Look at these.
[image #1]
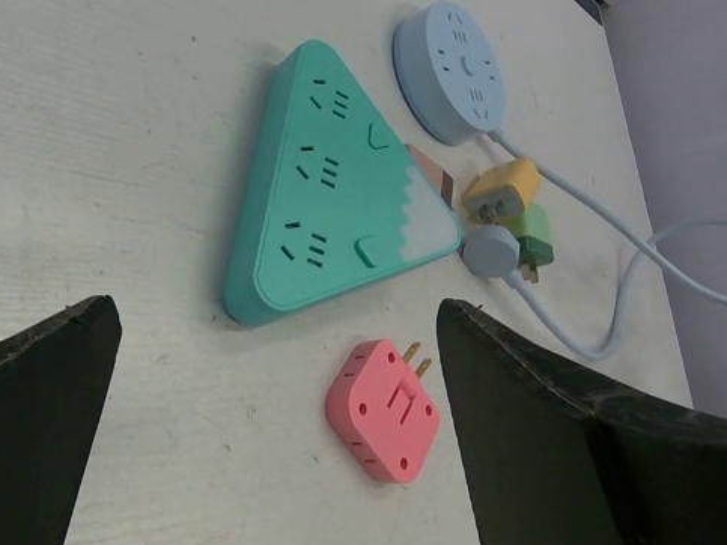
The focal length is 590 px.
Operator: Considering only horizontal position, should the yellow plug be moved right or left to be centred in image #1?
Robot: left
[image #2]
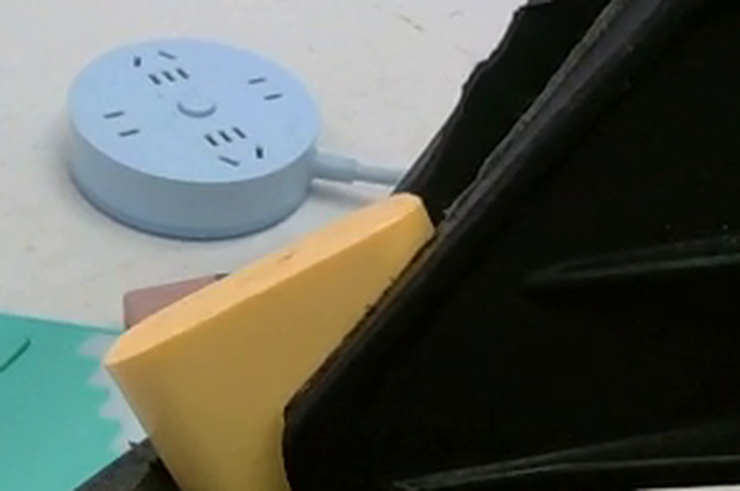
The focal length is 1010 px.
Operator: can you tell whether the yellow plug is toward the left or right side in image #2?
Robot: left
